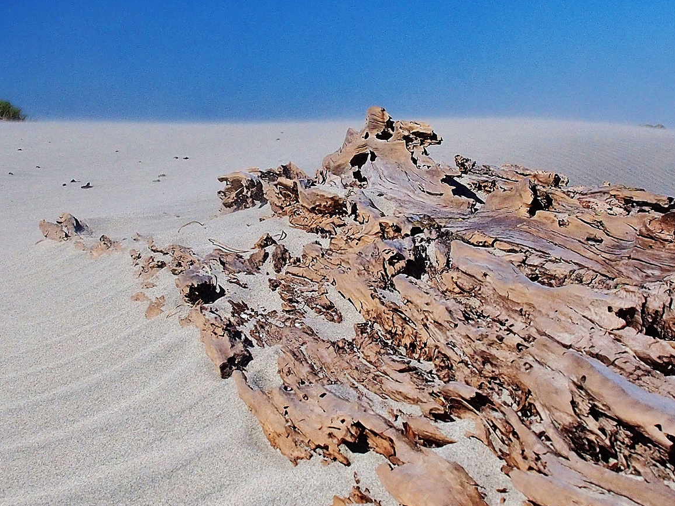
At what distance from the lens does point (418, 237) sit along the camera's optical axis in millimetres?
3805

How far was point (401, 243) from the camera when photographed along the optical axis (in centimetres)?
371

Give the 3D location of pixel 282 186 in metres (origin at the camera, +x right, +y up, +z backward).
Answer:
(-0.45, 0.54, -5.56)

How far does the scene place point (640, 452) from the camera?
2108mm

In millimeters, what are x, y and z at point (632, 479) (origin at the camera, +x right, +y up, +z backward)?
(853, -654, -1981)

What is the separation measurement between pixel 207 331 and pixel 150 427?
68cm

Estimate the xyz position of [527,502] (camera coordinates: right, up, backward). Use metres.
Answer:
(0.61, -0.80, -2.20)

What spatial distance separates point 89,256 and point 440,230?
3.33m

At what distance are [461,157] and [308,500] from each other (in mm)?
3594

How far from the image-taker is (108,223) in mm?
6935

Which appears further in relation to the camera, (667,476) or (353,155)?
(353,155)

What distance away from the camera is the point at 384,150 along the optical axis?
5117 mm

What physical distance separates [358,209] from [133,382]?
5.71 ft

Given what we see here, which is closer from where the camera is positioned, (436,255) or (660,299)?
(660,299)

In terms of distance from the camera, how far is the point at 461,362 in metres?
2.83

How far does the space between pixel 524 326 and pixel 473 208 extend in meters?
1.50

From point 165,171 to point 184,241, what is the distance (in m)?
6.83

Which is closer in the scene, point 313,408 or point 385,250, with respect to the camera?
point 313,408

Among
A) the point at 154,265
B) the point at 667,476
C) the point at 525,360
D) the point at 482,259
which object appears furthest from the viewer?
the point at 154,265

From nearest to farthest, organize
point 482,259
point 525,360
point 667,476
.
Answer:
point 667,476 → point 525,360 → point 482,259

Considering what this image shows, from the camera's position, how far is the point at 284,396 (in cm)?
301

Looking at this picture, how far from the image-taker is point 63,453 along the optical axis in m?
3.18

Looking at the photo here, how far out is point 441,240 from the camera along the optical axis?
3.69 m
